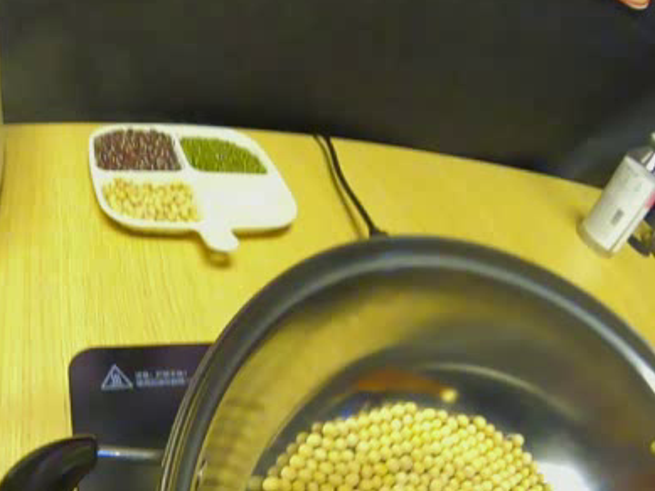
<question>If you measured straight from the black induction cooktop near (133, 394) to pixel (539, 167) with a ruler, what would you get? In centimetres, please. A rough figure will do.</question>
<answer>68 centimetres.</answer>
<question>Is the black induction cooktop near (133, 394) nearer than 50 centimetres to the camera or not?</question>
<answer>Yes.</answer>
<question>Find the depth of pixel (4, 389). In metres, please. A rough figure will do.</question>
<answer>0.21 metres.</answer>
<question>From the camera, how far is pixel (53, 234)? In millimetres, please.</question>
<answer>316 millimetres.</answer>
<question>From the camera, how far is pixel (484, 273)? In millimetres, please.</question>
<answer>230 millimetres.</answer>
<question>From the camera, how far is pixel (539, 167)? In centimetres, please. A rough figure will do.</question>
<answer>72 centimetres.</answer>
